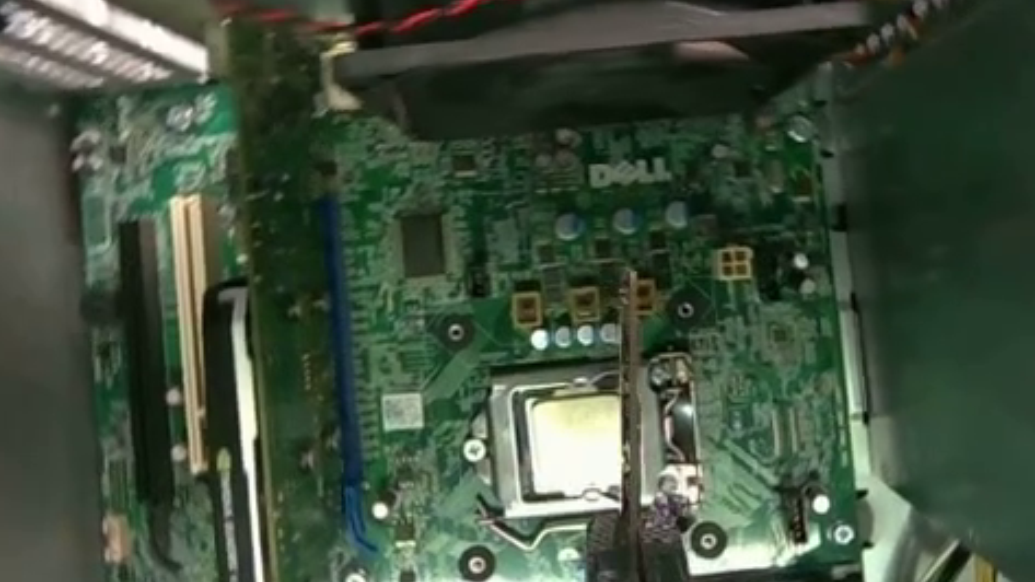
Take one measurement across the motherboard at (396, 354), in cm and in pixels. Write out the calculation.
Physical span ≈ 24.3 cm
Edge pixels: (97, 385), (835, 311)
Span in pixels = √((835 - 97)² + (385 - 311)²) = 742 px
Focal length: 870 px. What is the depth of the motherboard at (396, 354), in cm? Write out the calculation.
Depth = focal length × physical span / span in pixels = 870 × 24.3 / 742 = 28.5 cm
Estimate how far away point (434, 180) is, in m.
0.286
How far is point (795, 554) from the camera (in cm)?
28.1
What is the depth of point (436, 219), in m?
0.284
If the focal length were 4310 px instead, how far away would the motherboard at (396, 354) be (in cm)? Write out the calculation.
Depth = focal length × physical span / span in pixels = 4310 × 24.3 / 742 = 141.1 cm
